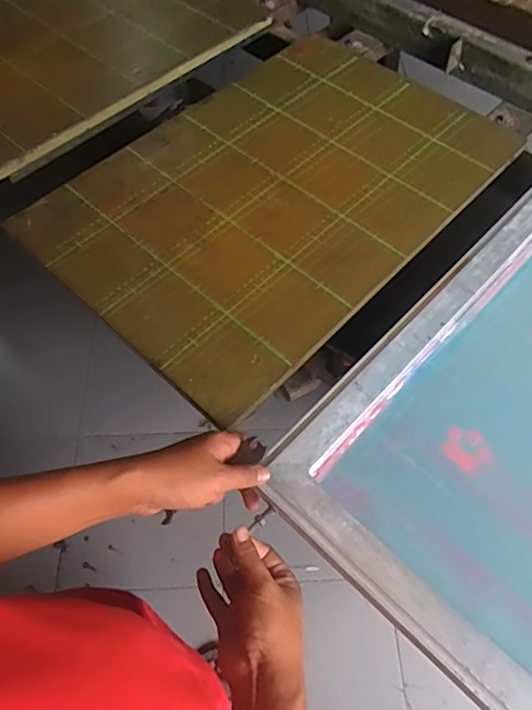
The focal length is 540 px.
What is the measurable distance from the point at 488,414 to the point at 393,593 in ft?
0.681

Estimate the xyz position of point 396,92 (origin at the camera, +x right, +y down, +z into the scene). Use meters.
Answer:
(0.195, -0.391, 0.803)

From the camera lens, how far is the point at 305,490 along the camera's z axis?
480 mm

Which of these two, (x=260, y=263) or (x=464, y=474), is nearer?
(x=464, y=474)

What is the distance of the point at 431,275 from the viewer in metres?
0.609

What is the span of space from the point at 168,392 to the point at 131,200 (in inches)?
59.87

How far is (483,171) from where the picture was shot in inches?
28.63

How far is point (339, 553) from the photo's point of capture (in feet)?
1.499

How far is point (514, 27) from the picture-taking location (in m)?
0.868

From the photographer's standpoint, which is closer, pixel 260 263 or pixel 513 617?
pixel 513 617

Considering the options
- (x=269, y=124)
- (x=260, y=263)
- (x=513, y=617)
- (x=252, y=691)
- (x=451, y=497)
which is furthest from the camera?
(x=269, y=124)

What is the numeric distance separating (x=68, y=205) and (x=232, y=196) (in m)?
0.206

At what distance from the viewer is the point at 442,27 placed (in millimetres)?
817

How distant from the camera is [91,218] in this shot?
670 mm

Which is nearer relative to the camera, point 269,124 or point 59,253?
point 59,253

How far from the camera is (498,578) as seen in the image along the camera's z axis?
466 mm

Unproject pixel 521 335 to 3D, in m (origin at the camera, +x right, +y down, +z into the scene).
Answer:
(0.277, -0.021, 0.586)

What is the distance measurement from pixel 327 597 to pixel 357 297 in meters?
0.954

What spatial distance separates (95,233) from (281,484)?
38.9cm

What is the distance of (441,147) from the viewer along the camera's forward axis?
74.5cm

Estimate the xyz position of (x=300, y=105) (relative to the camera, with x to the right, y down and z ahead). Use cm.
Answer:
(5.0, -36.6, 79.1)

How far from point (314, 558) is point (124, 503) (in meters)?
1.025

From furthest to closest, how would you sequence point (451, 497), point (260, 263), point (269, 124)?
point (269, 124) → point (260, 263) → point (451, 497)
